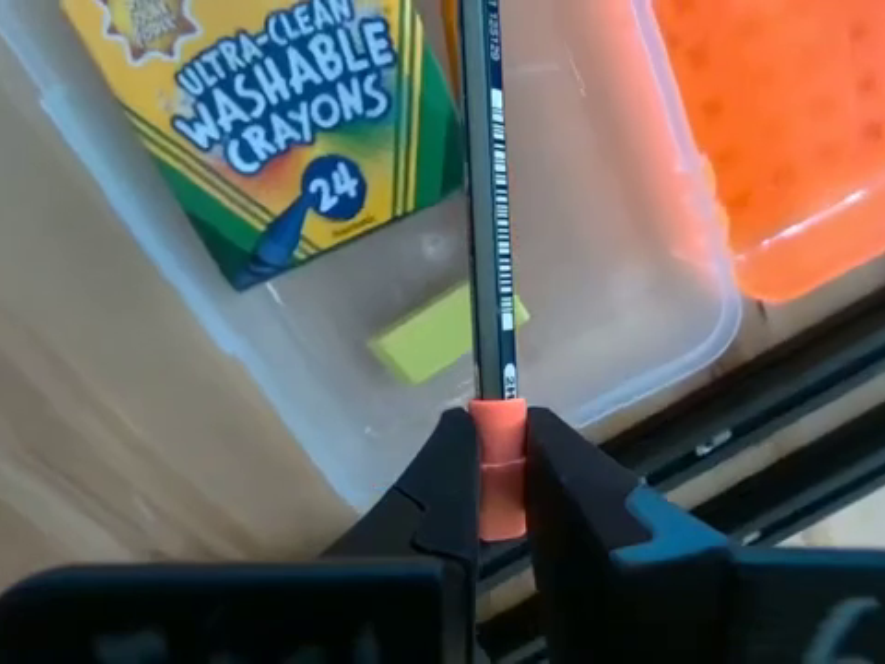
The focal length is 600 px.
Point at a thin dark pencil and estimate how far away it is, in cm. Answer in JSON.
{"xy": [485, 203], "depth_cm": 9.7}
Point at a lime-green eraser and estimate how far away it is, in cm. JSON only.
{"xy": [447, 336], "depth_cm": 20.3}
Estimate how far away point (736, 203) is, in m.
0.208
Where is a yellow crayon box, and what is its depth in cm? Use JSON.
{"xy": [284, 111], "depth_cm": 14.4}
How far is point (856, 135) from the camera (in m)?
0.207
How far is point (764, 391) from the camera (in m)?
0.227
